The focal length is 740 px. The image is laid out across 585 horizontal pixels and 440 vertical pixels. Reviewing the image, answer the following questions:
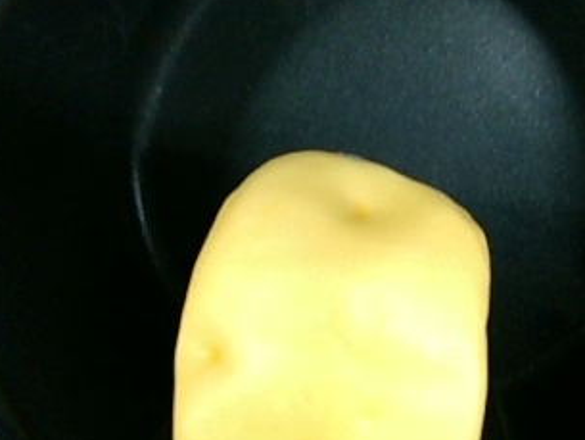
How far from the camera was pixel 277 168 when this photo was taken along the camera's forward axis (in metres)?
0.14

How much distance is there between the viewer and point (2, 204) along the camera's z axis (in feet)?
0.58

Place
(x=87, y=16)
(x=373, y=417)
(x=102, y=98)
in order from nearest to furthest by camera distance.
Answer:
(x=373, y=417), (x=87, y=16), (x=102, y=98)

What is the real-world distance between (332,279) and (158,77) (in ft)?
0.40

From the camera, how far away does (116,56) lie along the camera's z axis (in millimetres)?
204

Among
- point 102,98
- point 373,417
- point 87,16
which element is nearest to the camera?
point 373,417

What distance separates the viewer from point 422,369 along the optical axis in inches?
4.80

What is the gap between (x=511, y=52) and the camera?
207 millimetres

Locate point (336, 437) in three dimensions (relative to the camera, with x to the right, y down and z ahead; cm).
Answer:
(0.8, 3.5, 12.4)

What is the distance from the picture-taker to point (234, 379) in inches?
4.93

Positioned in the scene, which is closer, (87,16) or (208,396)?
(208,396)

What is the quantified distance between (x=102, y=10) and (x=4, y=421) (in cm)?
9.5

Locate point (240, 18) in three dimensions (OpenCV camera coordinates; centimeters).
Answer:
(-1.5, -6.0, 21.8)

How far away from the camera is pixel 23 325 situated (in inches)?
7.09

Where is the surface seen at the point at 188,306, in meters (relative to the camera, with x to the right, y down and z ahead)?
(-0.017, 0.014, 0.130)

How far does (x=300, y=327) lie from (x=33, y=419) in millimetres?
78

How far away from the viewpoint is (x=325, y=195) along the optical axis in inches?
5.27

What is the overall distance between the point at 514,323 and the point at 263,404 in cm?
11.8

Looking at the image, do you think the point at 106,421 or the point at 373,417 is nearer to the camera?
the point at 373,417

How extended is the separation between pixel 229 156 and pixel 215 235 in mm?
95

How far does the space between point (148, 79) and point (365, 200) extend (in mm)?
110

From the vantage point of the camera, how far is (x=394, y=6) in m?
0.21

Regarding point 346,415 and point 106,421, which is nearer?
point 346,415
